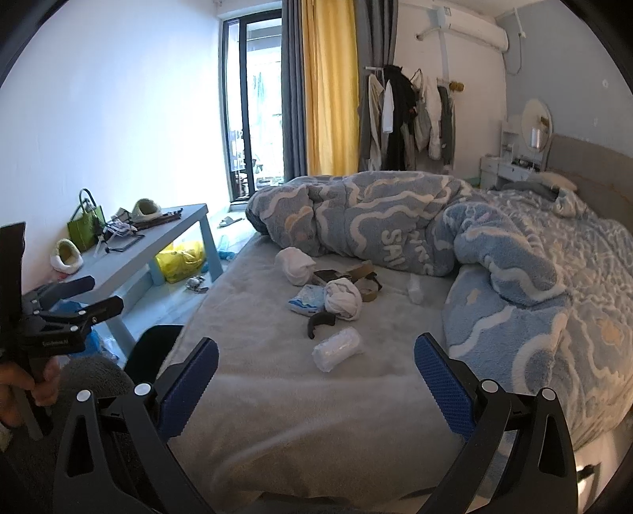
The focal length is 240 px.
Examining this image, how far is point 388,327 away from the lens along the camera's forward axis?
35.2 centimetres

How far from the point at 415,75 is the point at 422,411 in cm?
223.5

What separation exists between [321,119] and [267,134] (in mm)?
739

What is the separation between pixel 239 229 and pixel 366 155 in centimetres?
122.3

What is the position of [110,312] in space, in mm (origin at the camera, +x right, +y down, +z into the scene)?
(-186, 42, 159)

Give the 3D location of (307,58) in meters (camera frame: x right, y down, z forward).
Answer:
(-0.075, -1.769, 1.494)

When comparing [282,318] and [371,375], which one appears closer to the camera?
[371,375]

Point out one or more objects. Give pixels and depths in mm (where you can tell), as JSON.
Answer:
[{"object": "grey bed", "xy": [277, 388], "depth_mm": 260}, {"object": "blue-white wrapper", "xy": [307, 299], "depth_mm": 401}, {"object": "rumpled blue-white duvet", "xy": [435, 229], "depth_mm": 484}, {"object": "crushed clear plastic bottle", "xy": [337, 349]}, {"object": "tape roll", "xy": [366, 286], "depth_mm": 437}, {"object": "black bin", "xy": [152, 352], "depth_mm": 507}]

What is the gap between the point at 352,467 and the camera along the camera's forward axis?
178 millimetres

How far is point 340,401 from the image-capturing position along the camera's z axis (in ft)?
0.80

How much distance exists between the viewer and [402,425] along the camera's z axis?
0.21m

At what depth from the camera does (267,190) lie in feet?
1.81

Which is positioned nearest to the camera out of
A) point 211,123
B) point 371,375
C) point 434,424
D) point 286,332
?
point 434,424

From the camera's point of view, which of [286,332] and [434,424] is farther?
[286,332]

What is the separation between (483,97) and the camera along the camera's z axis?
1.54 meters

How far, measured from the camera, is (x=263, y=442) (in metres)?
0.20

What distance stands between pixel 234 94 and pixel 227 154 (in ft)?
2.23

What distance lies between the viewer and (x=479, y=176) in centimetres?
198.8
